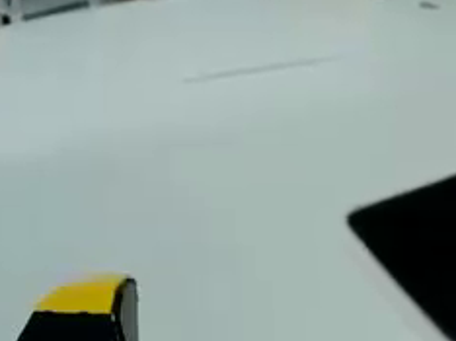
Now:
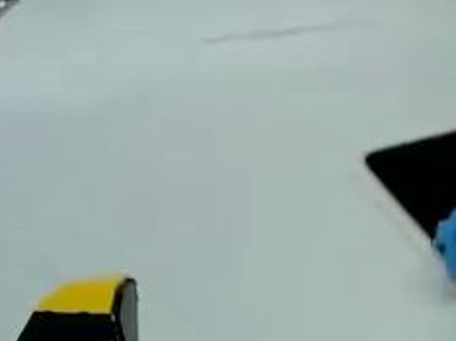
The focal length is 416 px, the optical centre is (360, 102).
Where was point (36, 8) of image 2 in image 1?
[13, 42]
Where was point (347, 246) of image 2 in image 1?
[339, 315]
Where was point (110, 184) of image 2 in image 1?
[91, 250]
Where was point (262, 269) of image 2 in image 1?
out of view
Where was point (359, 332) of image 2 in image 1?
out of view
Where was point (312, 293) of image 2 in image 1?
out of view
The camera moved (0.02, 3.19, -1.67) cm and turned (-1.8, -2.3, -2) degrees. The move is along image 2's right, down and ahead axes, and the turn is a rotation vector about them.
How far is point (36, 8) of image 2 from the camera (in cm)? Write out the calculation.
Same point in image 1: (13, 42)
Lens distortion: too large to triangulate
Depth by eye ~ 73.4 cm
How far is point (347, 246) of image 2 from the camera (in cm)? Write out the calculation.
Same point in image 1: (339, 315)
Lens distortion: too large to triangulate
Depth by eye ~ 25.4 cm
